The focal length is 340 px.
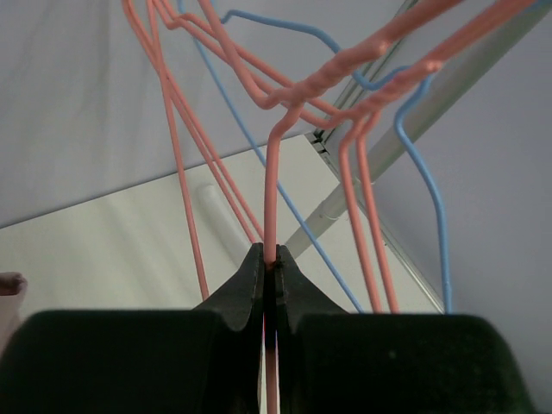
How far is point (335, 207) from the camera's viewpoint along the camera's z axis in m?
0.314

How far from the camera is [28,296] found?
41.7 cm

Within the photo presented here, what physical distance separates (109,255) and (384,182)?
0.557 meters

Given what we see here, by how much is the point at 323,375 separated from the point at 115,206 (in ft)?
1.795

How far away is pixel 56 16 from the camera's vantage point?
0.879ft

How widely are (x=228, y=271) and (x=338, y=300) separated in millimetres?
198

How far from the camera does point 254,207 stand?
612mm

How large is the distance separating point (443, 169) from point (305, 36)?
35.4 centimetres

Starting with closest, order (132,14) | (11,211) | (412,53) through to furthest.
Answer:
1. (132,14)
2. (11,211)
3. (412,53)

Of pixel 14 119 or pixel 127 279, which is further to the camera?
pixel 127 279

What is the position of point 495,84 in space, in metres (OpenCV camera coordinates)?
(0.339, -0.196, 0.516)

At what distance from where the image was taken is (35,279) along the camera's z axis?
0.428 m

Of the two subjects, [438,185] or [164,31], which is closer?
[164,31]

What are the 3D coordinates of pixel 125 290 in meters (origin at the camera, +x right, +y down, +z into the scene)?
(-0.210, 0.111, 0.463)

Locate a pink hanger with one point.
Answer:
(272,173)

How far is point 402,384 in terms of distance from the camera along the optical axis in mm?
30

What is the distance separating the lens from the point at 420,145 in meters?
0.645

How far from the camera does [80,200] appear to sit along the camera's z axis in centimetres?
49.8
